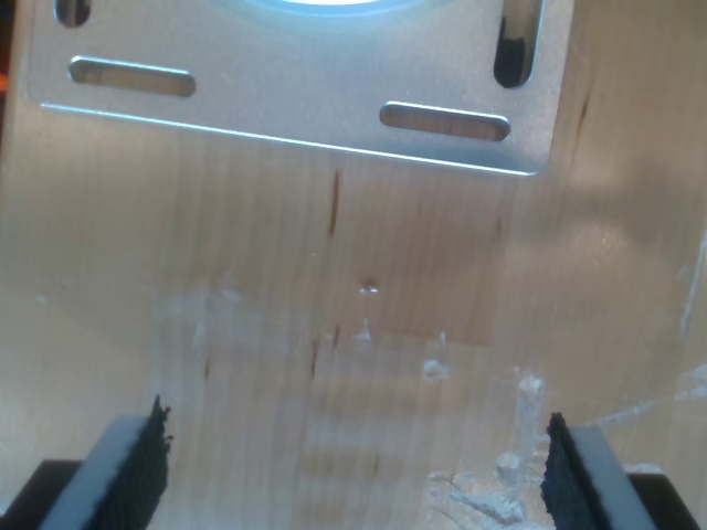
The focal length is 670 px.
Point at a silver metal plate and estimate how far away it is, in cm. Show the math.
Location: (281, 74)
Opposite edges: (30, 87), (560, 87)
Apparent span = 560 − 30 = 530 px
Physical span ≈ 12.8 cm
Depth = focal length × physical span ÷ apparent span = 670 × 12.8 ÷ 530 = 16.2 cm
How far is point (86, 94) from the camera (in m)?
0.166
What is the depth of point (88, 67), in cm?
16.5
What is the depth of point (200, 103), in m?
0.164
